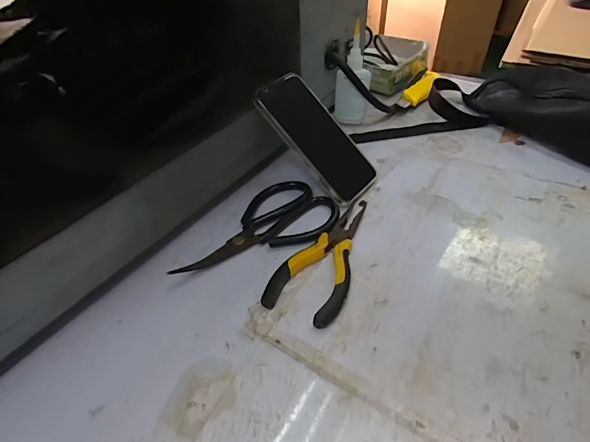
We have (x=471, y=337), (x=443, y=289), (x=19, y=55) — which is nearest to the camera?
(x=471, y=337)

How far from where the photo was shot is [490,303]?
337 millimetres

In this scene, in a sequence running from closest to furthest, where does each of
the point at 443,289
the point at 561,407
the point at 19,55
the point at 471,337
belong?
the point at 561,407, the point at 471,337, the point at 443,289, the point at 19,55

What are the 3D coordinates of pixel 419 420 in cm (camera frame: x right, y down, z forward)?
(8.6, 13.8, 26.6)

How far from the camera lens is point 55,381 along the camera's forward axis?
11.79 inches

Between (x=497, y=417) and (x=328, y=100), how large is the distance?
0.458 meters

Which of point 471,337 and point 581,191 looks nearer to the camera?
point 471,337

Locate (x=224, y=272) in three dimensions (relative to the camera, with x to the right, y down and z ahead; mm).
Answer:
(-68, 50, 367)

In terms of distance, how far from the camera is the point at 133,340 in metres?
0.320

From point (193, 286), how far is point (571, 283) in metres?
0.342

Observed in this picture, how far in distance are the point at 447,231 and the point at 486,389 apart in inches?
6.71

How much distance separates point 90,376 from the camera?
0.301 m

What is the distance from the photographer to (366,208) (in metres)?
0.436

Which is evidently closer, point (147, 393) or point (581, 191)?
point (147, 393)

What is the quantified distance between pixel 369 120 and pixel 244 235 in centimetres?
31.2

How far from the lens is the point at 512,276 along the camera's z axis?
351mm

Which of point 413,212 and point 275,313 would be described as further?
point 413,212

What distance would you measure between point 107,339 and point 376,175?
34.2 centimetres

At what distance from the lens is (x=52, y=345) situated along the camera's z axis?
0.323 m

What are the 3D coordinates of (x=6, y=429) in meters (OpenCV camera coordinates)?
(-0.207, 0.149, 0.276)

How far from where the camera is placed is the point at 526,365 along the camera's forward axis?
0.956ft

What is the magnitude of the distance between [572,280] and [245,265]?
0.300 m

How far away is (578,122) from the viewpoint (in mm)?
460
